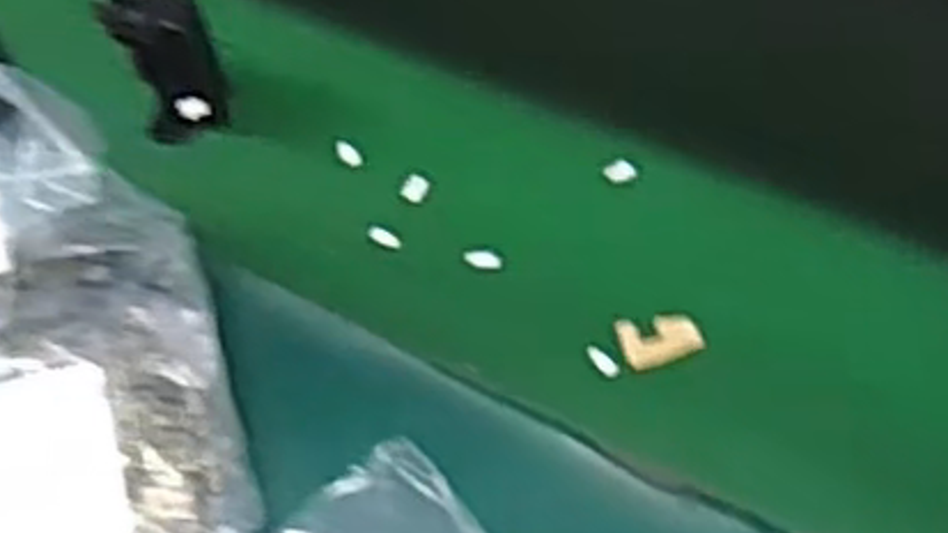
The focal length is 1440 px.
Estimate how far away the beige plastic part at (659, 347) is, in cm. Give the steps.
Edges: (616, 343), (705, 343)
Actual size ~ 3.4 cm
Size in pixels = 705 - 616 = 89 px
Depth = focal length * actual size / size in pixels = 1440 * 3.4 / 89 = 55.0 cm
